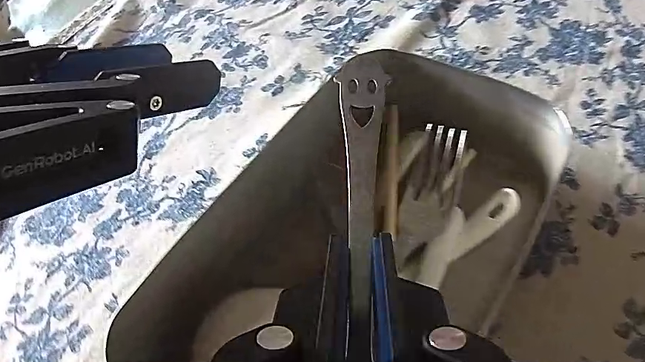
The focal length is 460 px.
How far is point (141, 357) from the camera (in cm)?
16.0
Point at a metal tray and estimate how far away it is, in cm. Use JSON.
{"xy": [265, 233], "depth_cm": 22.3}
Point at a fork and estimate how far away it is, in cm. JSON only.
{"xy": [434, 183], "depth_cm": 23.3}
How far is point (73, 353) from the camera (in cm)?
19.3
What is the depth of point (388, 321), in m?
0.087
